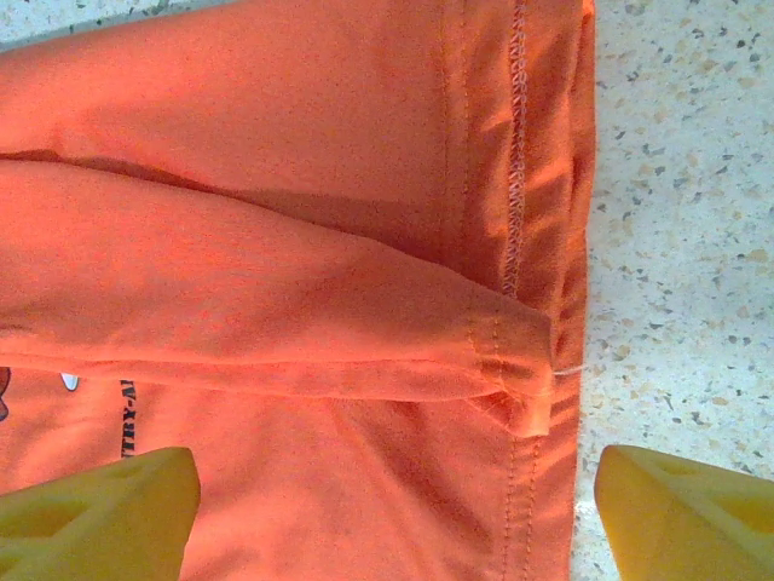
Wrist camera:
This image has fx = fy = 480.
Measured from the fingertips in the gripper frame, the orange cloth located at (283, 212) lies 1.4 inches left, 1.2 inches up and 3.0 inches forward.
